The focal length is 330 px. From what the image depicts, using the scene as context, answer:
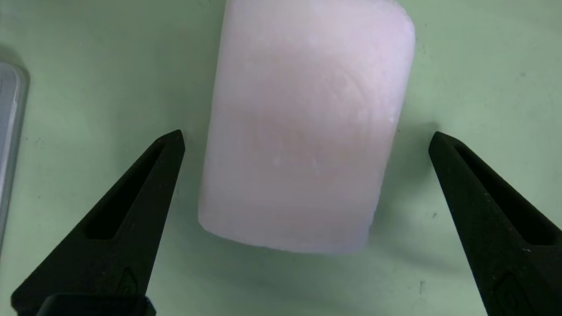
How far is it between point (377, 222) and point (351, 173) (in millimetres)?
45

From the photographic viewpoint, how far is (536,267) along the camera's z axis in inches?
2.82

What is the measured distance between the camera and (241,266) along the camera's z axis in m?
0.142

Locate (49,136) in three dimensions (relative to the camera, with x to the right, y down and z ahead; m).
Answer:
(-0.096, -0.009, 0.132)

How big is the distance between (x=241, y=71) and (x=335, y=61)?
0.030 meters

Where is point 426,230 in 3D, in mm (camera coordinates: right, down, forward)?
(64, 32, 141)

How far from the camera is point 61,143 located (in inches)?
5.25

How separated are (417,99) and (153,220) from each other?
11.0 cm

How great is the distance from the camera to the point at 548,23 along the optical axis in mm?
130

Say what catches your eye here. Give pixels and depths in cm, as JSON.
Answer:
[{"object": "white block", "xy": [305, 115], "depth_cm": 10.4}]

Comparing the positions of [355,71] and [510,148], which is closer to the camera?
[355,71]

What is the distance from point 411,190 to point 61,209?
5.90 inches

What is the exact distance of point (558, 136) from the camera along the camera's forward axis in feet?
0.446

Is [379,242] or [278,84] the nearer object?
[278,84]

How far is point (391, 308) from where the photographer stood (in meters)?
0.146

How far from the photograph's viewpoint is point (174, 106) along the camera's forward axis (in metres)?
0.133

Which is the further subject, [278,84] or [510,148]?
[510,148]

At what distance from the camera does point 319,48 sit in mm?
101
